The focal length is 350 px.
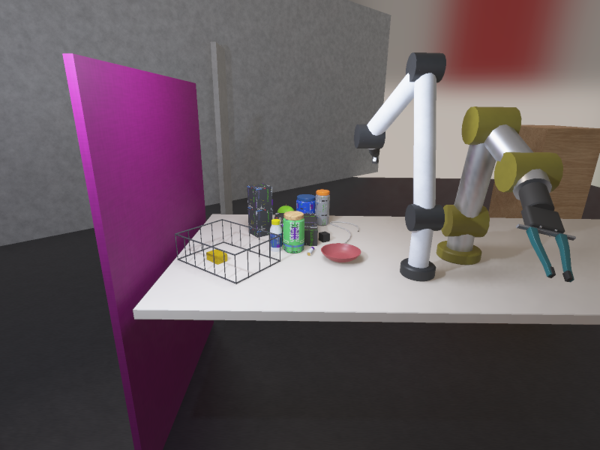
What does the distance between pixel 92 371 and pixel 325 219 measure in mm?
1183

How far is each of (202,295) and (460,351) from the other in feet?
4.305

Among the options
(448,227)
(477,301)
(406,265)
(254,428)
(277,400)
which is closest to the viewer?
(477,301)

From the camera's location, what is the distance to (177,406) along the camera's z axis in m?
1.294

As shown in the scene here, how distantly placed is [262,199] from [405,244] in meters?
0.561

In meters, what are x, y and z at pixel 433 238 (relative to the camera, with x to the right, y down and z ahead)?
(0.525, 0.051, 1.374)

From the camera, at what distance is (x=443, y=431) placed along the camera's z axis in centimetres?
123.7

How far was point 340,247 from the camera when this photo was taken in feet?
4.004

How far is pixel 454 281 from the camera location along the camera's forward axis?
3.369ft

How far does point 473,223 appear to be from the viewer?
1.108m

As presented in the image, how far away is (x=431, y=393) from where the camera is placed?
55.24 inches

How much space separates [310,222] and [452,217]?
50.1 cm

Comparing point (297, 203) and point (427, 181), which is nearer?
point (427, 181)

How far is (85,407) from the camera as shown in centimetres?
131.4

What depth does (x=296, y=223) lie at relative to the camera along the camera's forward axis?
1.168 metres

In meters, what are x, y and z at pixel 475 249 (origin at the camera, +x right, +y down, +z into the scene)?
(0.587, 0.082, 1.175)
